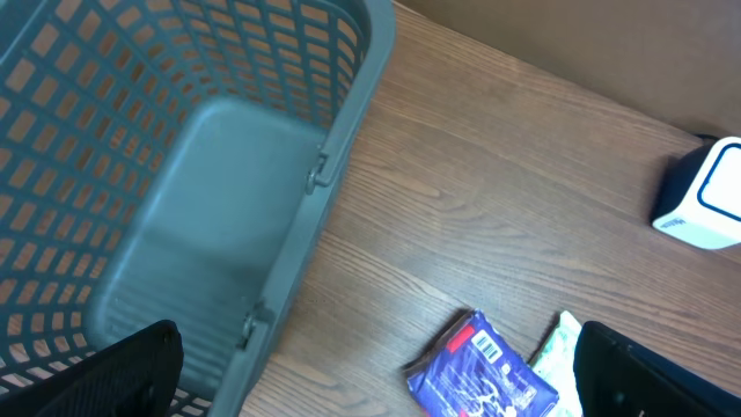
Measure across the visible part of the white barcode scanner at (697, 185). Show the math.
Real span: about 12.9 cm
Opposite edges: (697, 150), (697, 246)
Apparent span = 246 - 150 = 96 px
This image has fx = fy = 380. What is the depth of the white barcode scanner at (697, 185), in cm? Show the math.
Depth = focal length * real span / apparent span = 380 * 12.9 / 96 = 51.1 cm
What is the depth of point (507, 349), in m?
0.426
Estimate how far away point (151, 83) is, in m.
0.426
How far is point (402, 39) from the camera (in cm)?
59.3
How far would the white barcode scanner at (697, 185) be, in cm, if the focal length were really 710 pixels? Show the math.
Depth = focal length * real span / apparent span = 710 * 12.9 / 96 = 95.4 cm
